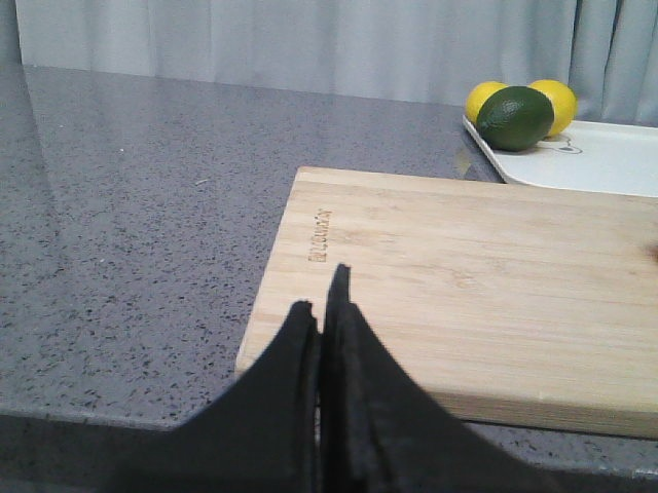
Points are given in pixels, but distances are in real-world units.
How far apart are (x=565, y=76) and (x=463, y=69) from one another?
14.4cm

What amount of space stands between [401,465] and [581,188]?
45.6 cm

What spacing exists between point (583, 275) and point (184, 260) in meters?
0.226

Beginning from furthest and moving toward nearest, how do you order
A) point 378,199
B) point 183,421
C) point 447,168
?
point 447,168 → point 378,199 → point 183,421

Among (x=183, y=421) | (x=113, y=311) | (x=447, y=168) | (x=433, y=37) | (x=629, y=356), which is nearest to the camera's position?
(x=183, y=421)

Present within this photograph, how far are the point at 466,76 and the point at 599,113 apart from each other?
20.8 cm

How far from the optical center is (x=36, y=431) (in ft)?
0.623

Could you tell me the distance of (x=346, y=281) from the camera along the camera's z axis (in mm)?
133

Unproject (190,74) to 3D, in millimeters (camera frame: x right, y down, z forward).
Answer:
(-210, -225, 764)

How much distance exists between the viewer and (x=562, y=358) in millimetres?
216

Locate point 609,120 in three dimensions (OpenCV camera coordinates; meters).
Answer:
(0.411, -0.152, 0.748)

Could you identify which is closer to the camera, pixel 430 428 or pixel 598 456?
pixel 430 428

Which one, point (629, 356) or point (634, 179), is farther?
point (634, 179)

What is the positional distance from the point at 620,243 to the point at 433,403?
29.7cm

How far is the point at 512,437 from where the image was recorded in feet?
0.637

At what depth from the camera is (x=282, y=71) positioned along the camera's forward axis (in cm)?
75.5

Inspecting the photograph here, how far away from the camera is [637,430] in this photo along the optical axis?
0.198 meters

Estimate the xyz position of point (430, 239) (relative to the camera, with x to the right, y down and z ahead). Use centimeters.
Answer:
(6.1, 1.0, 30.8)

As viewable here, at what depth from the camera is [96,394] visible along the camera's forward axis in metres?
0.199

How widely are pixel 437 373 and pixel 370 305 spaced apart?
49mm

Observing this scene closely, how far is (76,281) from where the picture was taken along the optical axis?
0.268 m

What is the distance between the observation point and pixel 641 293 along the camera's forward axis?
0.886ft

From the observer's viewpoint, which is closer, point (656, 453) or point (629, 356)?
point (656, 453)
